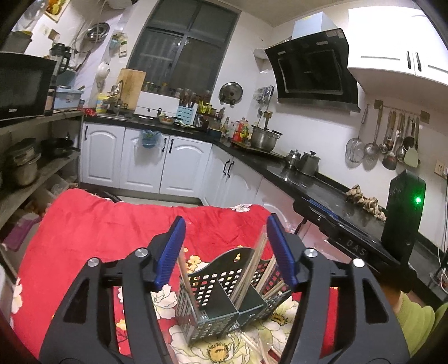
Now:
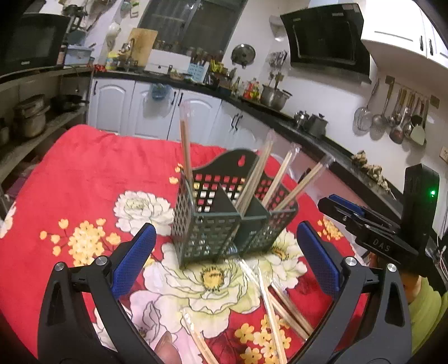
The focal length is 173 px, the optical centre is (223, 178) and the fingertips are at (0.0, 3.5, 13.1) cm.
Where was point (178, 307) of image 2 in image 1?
out of view
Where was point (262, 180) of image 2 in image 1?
[258, 265]
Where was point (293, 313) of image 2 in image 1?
out of view
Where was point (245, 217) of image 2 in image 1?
[243, 312]
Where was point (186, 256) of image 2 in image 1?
[192, 339]
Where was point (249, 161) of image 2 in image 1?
[244, 255]
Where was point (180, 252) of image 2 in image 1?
[187, 336]
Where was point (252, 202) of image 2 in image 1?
[249, 291]
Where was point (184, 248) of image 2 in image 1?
[191, 335]
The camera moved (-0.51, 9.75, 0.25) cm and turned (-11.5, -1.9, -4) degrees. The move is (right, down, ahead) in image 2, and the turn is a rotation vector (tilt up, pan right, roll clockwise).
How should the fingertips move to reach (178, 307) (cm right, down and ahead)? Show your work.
In image 1: out of view, so can't triangulate
Estimated depth ≈ 16.7 cm
Right of the camera ≈ -5.7 cm
Down from the camera ≈ 16.3 cm
From the fingertips = (right, down, depth) − fingertips = (-5.7, 16.3, 16.7) − (0.0, 3.5, 13.1) = (-5.7, 12.8, 3.6) cm
Between the fingers? no
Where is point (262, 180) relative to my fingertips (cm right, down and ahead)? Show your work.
In image 1: (258, 265)
Lens distortion: too large to triangulate
Estimated depth ≈ 29.7 cm
Right of the camera = (x − centre x) × depth / focal length = (262 − 223) × 29.7 / 173 = 6.7 cm
Down from the camera = (y − centre y) × depth / focal length = (180 − 178) × 29.7 / 173 = 0.3 cm
From the fingertips = (right, down, depth) − fingertips = (6.7, 0.3, 29.7) − (0.0, 3.5, 13.1) = (6.7, -3.2, 16.6) cm
Between the fingers? no
